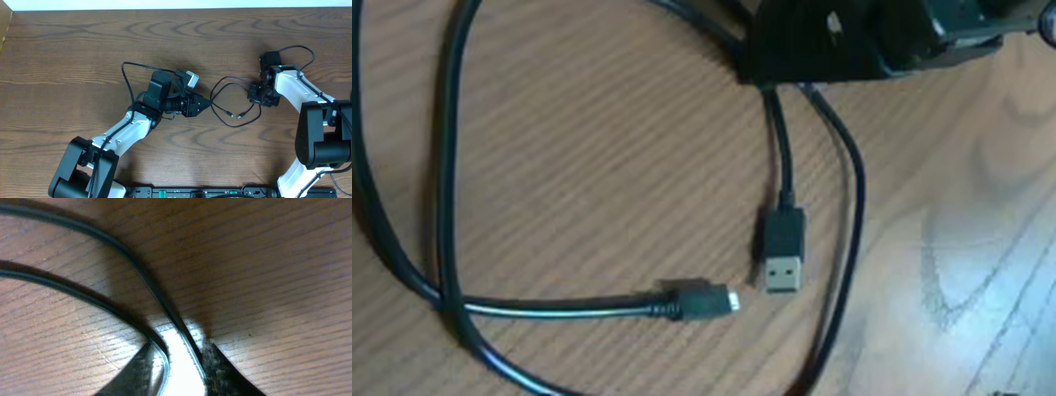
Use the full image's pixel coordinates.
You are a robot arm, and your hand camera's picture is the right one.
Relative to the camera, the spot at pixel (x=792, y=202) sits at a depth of 28.8 cm.
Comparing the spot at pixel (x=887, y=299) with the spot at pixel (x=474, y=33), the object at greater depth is the spot at pixel (x=887, y=299).
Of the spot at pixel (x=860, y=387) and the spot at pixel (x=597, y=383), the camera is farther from the spot at pixel (x=860, y=387).
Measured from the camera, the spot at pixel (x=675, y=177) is 26.3 cm away.
